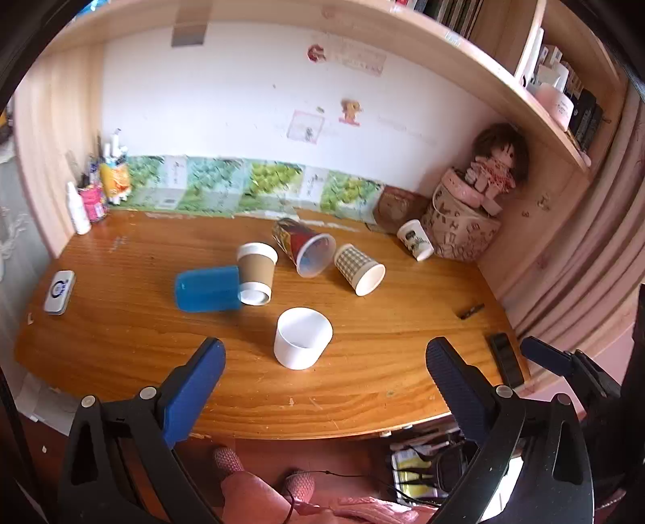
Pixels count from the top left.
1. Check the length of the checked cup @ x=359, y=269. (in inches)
Approximately 4 in.
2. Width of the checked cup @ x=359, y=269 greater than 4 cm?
yes
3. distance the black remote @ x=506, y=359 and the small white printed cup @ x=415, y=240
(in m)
They're about 0.37 m apart.
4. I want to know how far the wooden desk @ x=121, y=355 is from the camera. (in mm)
It's 264 mm away.
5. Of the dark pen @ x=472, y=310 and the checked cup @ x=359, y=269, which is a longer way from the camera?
That would be the dark pen.
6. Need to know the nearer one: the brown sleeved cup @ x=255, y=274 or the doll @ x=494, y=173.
The closer one is the brown sleeved cup.
